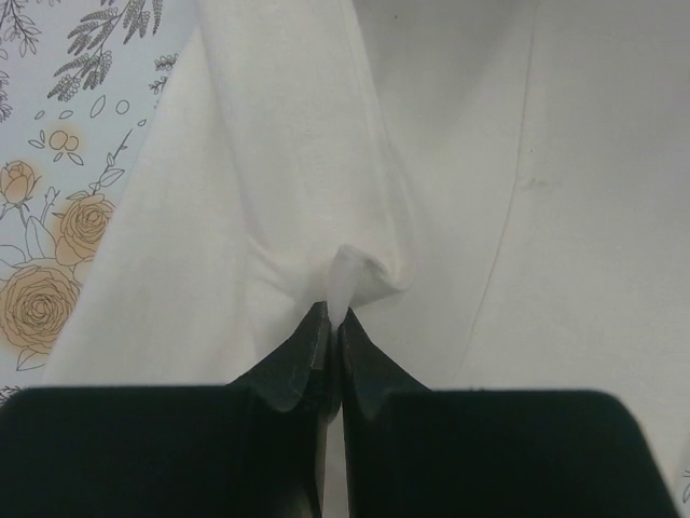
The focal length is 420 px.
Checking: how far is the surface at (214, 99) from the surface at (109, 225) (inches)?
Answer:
2.7
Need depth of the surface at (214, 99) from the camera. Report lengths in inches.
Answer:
7.0
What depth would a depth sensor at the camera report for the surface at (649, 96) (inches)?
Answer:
7.0
